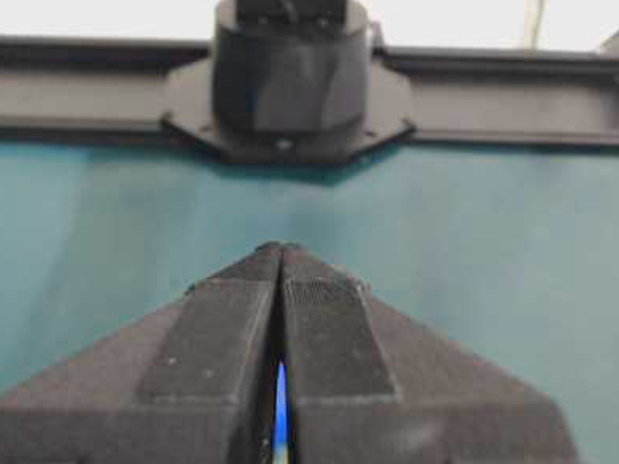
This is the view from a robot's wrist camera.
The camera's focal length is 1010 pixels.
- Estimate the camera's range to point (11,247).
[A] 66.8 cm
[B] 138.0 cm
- A
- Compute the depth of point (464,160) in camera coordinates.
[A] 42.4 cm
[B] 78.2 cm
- B
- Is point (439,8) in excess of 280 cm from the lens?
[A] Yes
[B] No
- B
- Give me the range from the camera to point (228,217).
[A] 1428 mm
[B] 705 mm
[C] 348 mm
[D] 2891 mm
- B
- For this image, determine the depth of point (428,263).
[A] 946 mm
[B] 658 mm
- B
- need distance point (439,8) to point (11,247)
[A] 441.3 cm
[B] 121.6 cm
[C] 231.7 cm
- B
